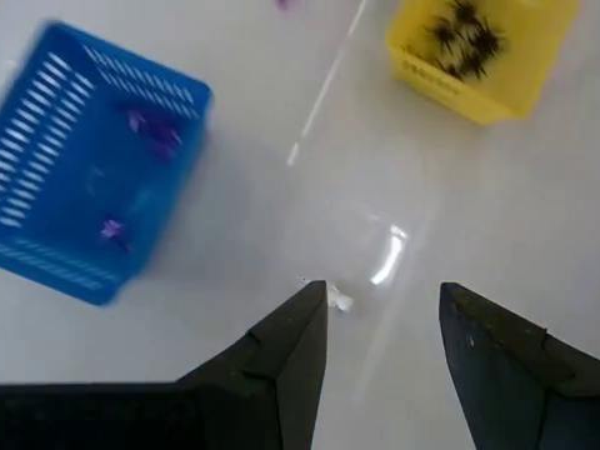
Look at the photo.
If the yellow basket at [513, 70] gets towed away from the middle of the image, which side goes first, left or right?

right

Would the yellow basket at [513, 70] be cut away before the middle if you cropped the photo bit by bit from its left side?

no

